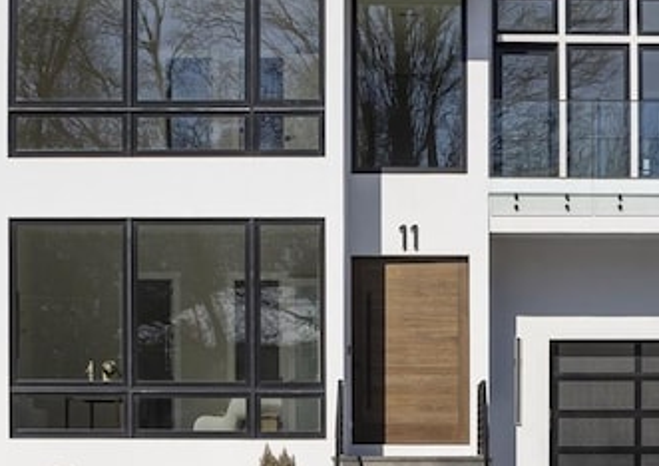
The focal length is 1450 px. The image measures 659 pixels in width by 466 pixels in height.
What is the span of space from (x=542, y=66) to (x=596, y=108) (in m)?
0.94

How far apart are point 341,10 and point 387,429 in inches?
170

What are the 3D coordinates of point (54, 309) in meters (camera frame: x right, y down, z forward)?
(-2.59, 0.72, 14.01)

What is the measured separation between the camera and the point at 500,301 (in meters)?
15.4

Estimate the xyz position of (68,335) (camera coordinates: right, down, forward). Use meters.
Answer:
(-2.45, 0.96, 14.01)

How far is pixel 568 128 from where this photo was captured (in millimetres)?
14654

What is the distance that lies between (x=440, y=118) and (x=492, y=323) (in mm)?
2288

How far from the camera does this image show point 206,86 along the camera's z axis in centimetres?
1391

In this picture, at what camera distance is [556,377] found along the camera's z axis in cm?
1545

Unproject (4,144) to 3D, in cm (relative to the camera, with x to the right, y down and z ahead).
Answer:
(-308, -85, 1409)

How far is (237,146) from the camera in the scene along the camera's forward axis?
13.9 m

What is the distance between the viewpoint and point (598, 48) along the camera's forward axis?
15.3 meters

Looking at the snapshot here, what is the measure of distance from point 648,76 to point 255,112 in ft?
14.3

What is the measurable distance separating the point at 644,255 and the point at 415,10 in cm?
357

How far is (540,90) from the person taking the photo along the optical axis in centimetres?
1534

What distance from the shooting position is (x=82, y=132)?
14.0m

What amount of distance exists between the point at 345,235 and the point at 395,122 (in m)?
1.47

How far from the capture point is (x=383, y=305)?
48.8 ft
